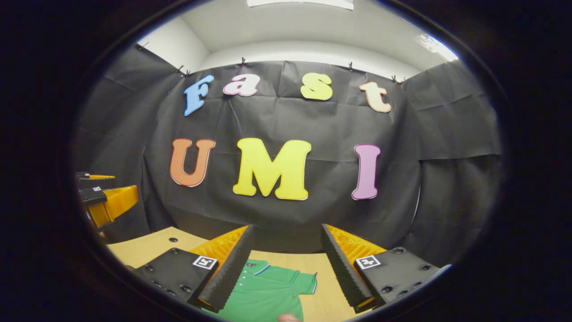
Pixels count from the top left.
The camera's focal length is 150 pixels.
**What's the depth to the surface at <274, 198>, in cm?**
62.9 centimeters.

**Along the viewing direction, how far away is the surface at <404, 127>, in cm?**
69.1 centimeters.

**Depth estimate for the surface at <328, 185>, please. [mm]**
635 millimeters.

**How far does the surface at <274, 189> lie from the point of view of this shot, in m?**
0.638 meters.

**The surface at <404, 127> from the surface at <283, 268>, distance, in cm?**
115.9 centimeters.

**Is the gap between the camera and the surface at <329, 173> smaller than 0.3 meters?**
No.

